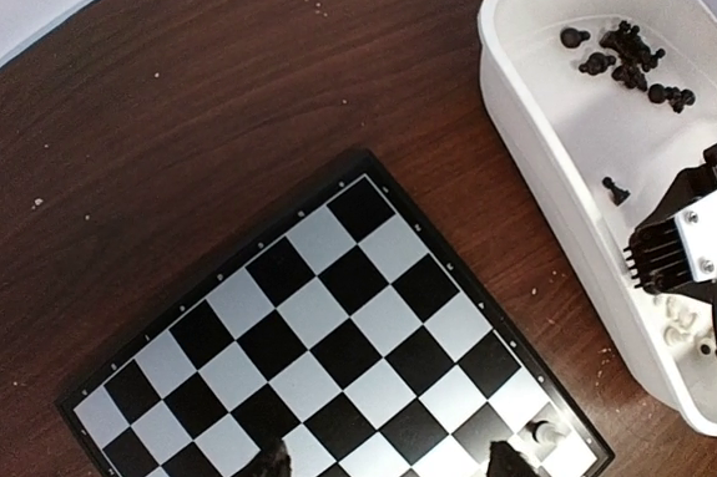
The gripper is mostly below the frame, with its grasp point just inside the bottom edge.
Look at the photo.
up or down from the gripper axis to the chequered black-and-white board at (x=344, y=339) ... down
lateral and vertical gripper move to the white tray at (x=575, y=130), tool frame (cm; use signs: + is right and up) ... [15.0, 4.5]
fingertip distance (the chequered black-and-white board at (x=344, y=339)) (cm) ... 15.3
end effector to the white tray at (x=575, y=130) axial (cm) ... 25.6
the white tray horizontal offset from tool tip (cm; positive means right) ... 15.0
